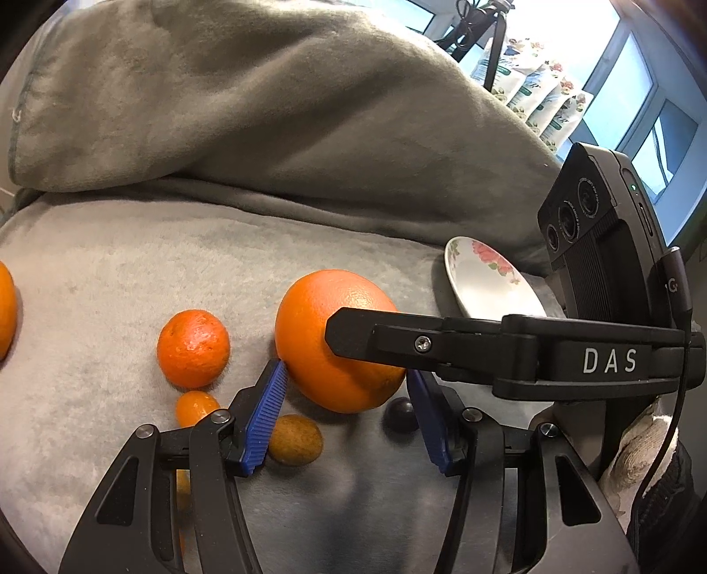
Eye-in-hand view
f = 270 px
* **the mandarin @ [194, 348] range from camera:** 11 cm
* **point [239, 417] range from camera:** 7 cm
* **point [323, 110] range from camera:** 17 cm
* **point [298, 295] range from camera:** 12 cm
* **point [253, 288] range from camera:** 18 cm
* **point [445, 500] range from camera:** 13 cm
